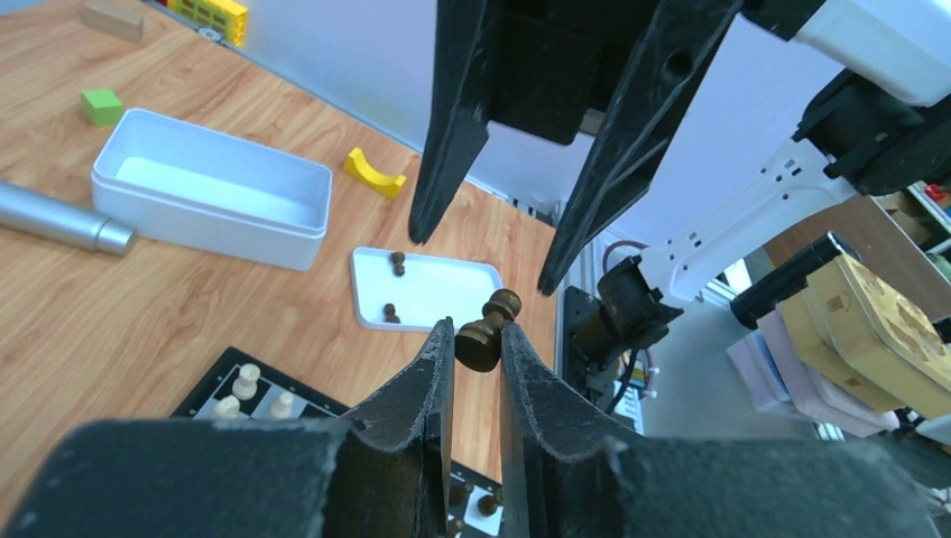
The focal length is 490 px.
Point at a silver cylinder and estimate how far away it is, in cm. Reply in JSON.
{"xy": [40, 215], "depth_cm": 37.6}
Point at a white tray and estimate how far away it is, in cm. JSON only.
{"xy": [444, 288], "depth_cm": 57.8}
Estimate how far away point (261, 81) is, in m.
0.649
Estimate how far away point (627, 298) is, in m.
0.539
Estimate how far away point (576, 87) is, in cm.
18.7
